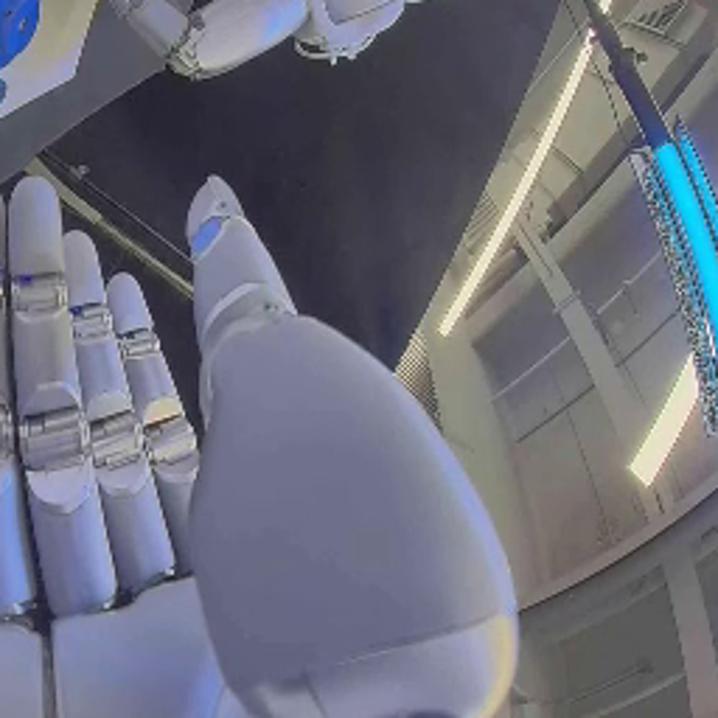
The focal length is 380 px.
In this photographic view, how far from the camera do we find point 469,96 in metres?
1.13

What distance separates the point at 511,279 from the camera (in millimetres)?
3188

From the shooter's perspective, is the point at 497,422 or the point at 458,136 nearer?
the point at 458,136

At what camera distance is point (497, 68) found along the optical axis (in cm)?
115.2

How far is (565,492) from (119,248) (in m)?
2.64

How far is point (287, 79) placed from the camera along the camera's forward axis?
85.4cm

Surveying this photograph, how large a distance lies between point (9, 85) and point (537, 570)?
2.73 m

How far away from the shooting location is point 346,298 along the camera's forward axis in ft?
3.88

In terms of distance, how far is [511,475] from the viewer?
2.50 metres

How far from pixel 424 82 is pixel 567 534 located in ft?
7.14

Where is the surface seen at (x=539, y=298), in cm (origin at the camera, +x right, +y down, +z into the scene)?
(145.2, -36.4, 291.9)

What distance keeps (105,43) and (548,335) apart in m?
3.01

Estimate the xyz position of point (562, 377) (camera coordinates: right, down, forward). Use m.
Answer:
(1.512, 0.110, 2.683)

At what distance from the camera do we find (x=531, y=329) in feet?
9.55

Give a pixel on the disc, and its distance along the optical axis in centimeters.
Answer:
(7,12), 12.1 centimeters

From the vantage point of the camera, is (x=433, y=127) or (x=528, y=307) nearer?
(x=433, y=127)

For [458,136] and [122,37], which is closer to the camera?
[122,37]

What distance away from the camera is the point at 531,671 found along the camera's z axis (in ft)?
5.56
